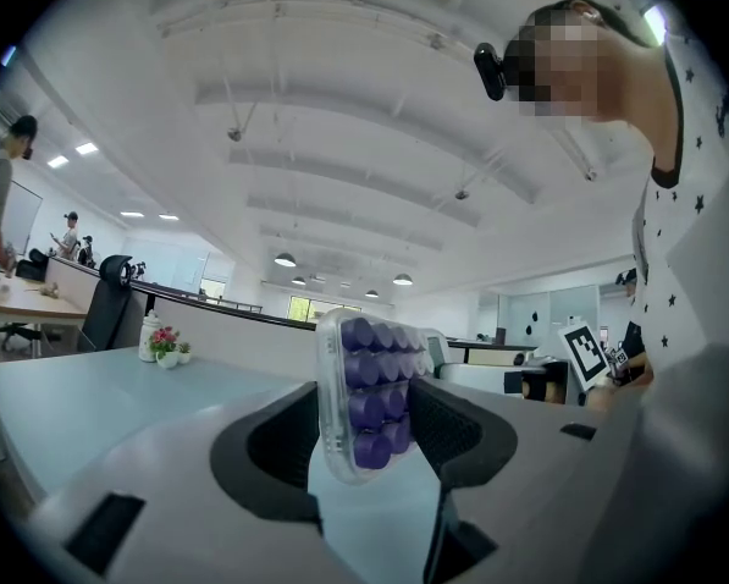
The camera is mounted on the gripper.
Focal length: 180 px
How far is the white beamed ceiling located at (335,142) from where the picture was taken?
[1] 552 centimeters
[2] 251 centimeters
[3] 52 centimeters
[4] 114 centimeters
[2]
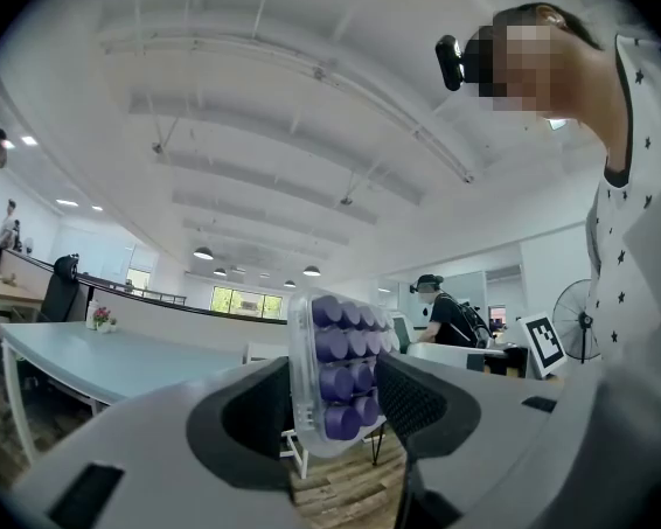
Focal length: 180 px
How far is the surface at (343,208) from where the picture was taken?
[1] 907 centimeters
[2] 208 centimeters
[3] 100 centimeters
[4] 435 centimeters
[4]
